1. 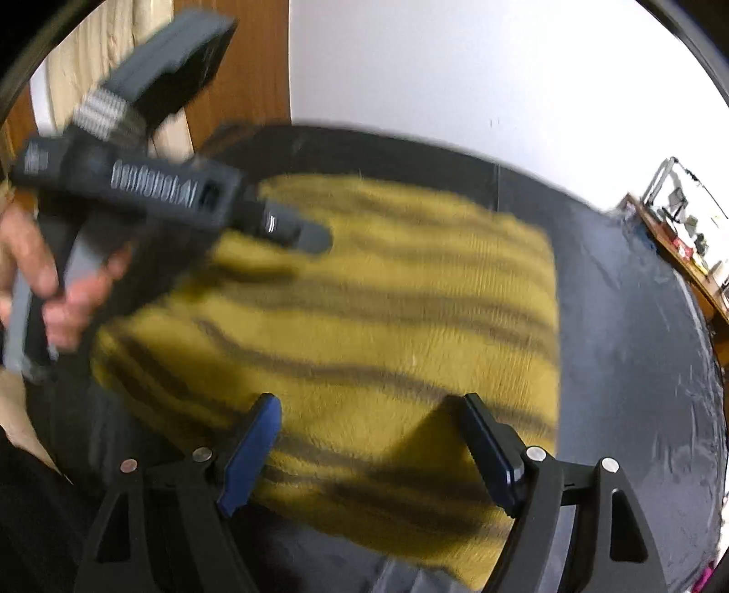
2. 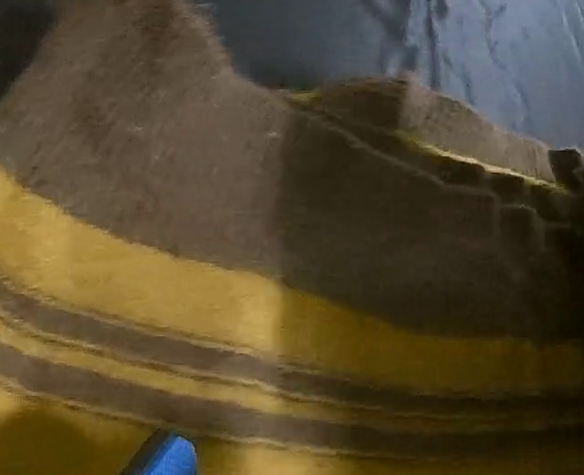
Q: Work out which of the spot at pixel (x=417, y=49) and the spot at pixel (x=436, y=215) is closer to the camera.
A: The nearer to the camera, of the spot at pixel (x=417, y=49) and the spot at pixel (x=436, y=215), is the spot at pixel (x=436, y=215).
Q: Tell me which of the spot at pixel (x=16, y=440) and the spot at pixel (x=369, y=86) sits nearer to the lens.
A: Of the spot at pixel (x=16, y=440) and the spot at pixel (x=369, y=86), nearest the camera position is the spot at pixel (x=16, y=440).
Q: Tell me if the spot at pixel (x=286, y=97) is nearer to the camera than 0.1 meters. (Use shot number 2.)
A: No
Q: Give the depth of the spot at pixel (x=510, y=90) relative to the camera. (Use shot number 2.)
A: The photo places the spot at pixel (x=510, y=90) at a depth of 0.275 meters.
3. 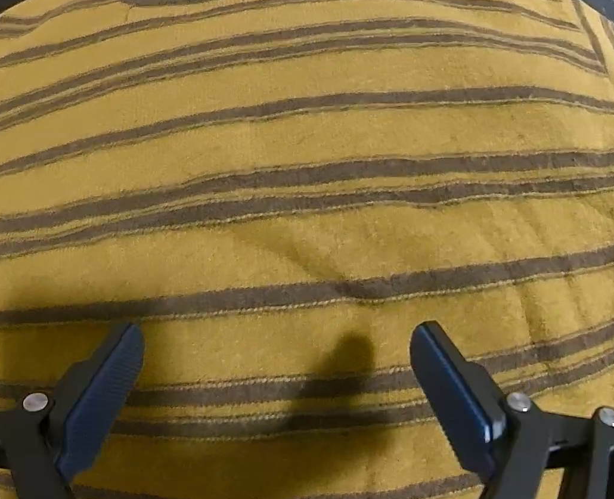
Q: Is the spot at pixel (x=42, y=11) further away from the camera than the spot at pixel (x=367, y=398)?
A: Yes
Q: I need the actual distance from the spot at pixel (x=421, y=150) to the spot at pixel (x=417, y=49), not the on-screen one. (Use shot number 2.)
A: The distance of the spot at pixel (x=421, y=150) from the spot at pixel (x=417, y=49) is about 0.061 meters.
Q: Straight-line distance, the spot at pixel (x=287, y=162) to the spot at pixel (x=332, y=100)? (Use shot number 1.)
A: A string stretched from the spot at pixel (x=287, y=162) to the spot at pixel (x=332, y=100) would measure 1.403 meters.
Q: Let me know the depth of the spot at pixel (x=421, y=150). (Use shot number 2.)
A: The z-distance from the camera to the spot at pixel (x=421, y=150) is 0.216 meters.
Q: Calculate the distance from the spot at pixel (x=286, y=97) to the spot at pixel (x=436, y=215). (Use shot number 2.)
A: The direct distance between the spot at pixel (x=286, y=97) and the spot at pixel (x=436, y=215) works out to 0.072 meters.
